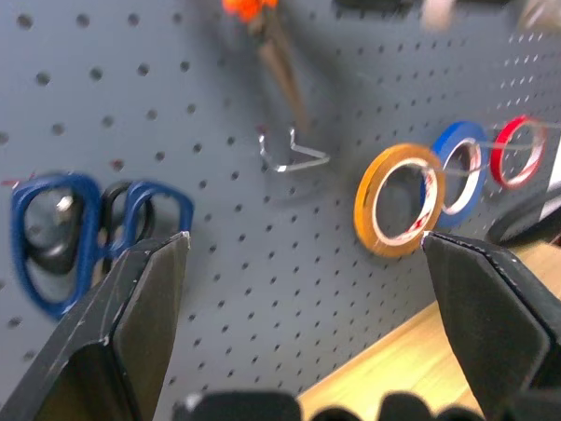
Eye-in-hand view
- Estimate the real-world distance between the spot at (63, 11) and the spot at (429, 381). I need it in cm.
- 43.5 cm
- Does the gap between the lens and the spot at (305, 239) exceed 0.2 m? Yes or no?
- yes
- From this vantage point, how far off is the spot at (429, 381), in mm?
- 387 mm
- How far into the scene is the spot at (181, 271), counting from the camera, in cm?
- 10.2 cm
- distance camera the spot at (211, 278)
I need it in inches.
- 10.4 in
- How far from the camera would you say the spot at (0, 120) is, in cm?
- 17.0 cm
